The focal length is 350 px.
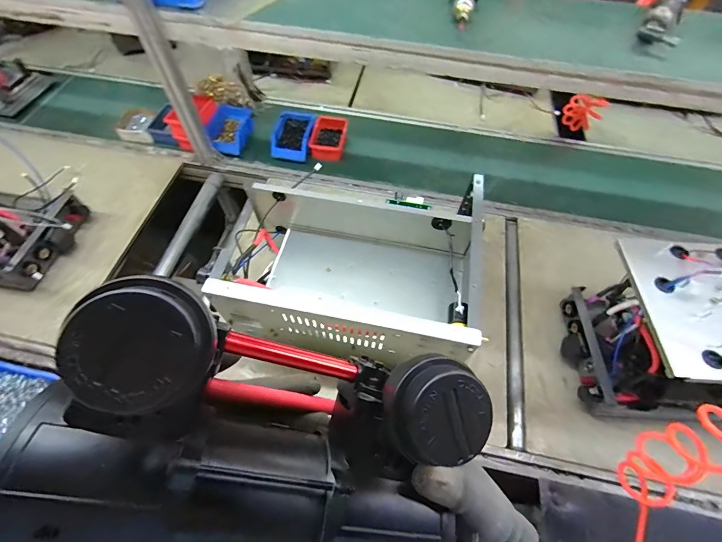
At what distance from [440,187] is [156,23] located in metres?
0.776

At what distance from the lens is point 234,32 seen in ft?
2.478

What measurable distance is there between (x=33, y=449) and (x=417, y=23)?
2.962 feet

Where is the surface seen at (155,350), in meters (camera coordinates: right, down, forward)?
(-0.091, 0.035, 0.154)

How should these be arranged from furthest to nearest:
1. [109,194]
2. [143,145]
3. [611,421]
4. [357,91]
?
[357,91] → [143,145] → [109,194] → [611,421]

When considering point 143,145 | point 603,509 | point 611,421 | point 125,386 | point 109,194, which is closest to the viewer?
point 125,386

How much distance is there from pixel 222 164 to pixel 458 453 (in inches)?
42.48

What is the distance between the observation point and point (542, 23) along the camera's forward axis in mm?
749

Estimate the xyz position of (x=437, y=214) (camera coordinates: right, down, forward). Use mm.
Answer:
(149, -111, 676)

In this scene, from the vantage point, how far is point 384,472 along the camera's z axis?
248mm

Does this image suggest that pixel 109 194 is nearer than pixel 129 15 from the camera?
No

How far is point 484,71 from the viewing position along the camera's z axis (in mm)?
714

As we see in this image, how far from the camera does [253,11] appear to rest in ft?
2.455

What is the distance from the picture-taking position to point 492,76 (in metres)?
0.725

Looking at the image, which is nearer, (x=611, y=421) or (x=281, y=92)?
(x=611, y=421)

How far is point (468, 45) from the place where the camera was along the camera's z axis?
72.8 centimetres

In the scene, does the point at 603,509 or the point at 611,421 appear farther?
the point at 611,421

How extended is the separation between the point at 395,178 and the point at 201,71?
2.403 ft

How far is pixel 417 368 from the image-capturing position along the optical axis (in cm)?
21.4

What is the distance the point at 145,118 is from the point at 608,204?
4.760 ft

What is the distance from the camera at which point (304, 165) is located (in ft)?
3.480

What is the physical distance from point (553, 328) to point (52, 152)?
1.501 metres

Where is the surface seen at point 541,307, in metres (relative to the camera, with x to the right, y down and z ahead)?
(0.424, 0.085, 0.818)
